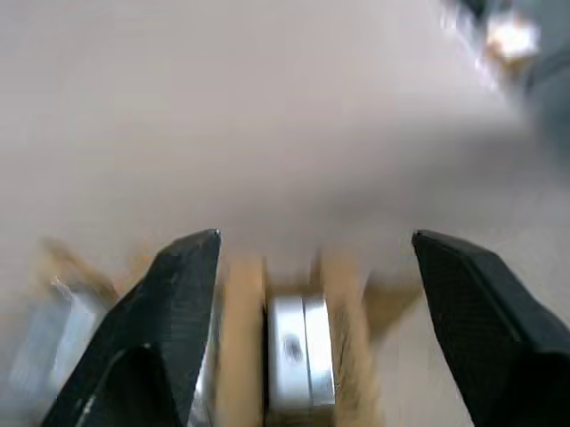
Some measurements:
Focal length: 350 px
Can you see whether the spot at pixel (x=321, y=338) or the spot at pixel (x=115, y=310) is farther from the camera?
The spot at pixel (x=321, y=338).
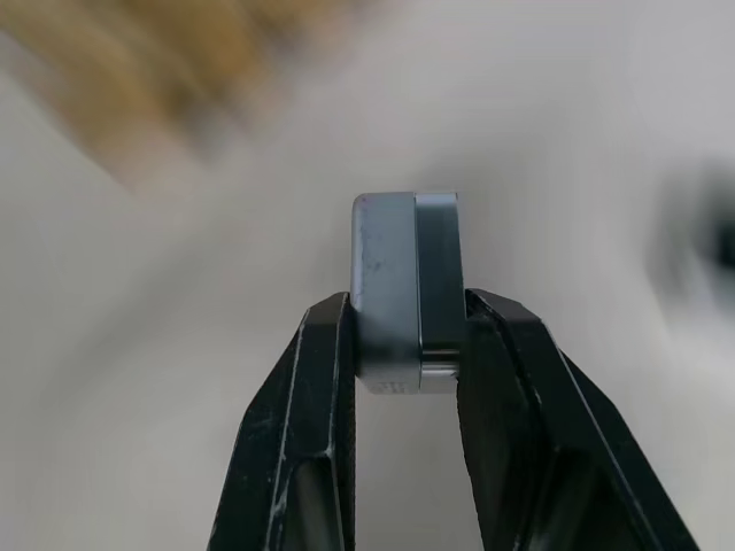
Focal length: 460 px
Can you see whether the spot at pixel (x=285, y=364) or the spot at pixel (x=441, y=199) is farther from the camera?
The spot at pixel (x=441, y=199).
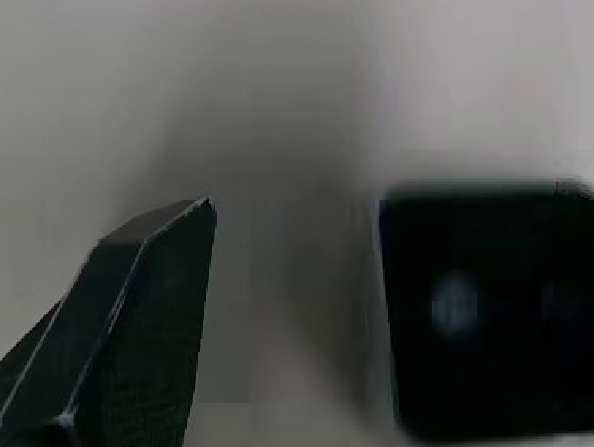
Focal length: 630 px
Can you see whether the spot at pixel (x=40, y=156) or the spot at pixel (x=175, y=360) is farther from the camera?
The spot at pixel (x=40, y=156).
